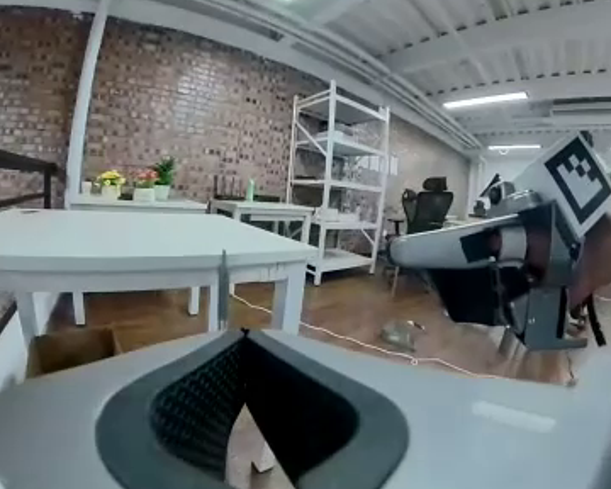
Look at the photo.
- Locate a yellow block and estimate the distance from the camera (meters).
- I don't see a yellow block.
- Give a pixel on a white counter, and its distance along the optical axis in meters.
- (102, 250), 0.37 m
- Is the spot at pixel (345, 63) in excess of 5 m from the lens? Return a boolean.
- false
